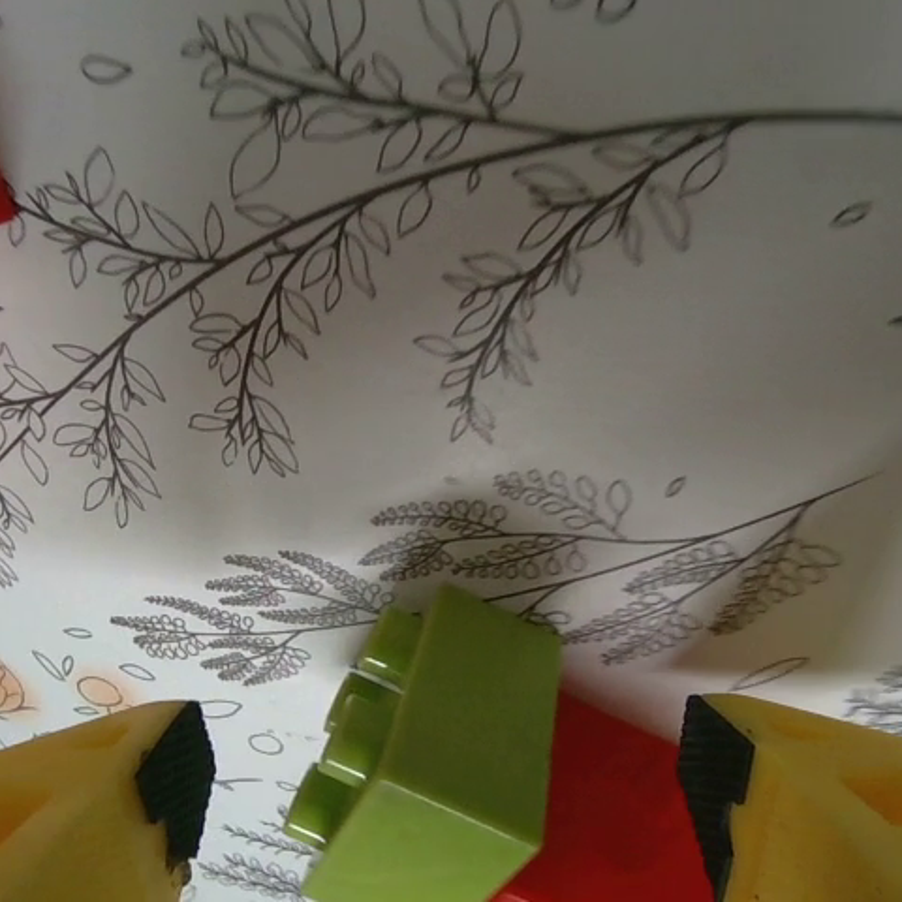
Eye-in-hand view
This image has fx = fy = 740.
Is it wrong to say the red brick at pixel (630, 829) isn't to the right of the lime green brick at pixel (440, 750)?
A. no
B. yes
Answer: B. yes
In a mirror-image copy of the picture, is the lime green brick at pixel (440, 750) farther left than the red brick at pixel (630, 829)?
A. no
B. yes
Answer: A. no
